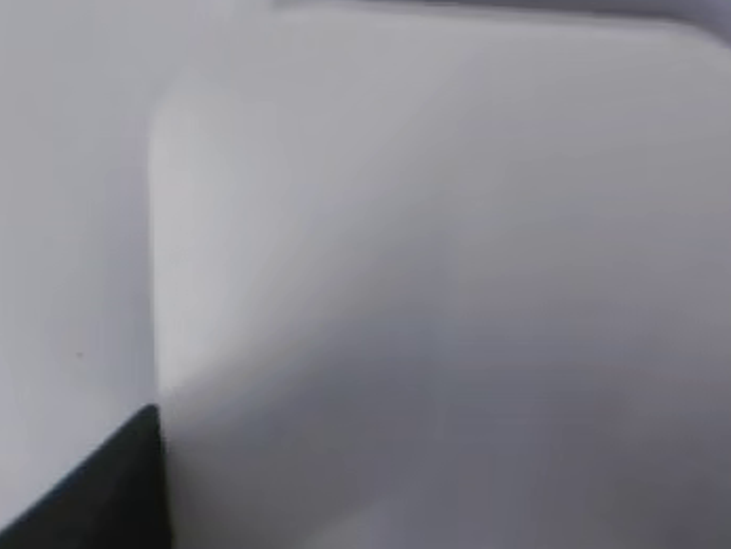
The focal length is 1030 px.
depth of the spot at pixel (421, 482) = 10.4 centimeters
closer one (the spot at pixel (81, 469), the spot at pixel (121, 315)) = the spot at pixel (81, 469)
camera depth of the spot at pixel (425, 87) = 9.1 centimeters
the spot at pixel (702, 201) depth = 8.9 centimeters
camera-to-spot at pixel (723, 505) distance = 9.8 centimeters
